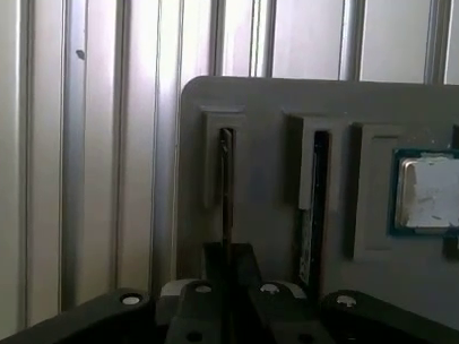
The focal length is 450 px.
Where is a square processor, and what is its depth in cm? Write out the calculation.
Pixel: (433, 183)
Edge pixels: (432, 234), (434, 150)
Span in pixels = √((434 - 432)² + (234 - 150)²) = 84 px
Actual span ≈ 3.5 cm
Depth = focal length · actual span / span in pixels = 450 · 3.5 / 84 = 18.8 cm
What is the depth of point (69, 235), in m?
0.194
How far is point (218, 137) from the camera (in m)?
0.178
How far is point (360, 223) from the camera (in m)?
0.183
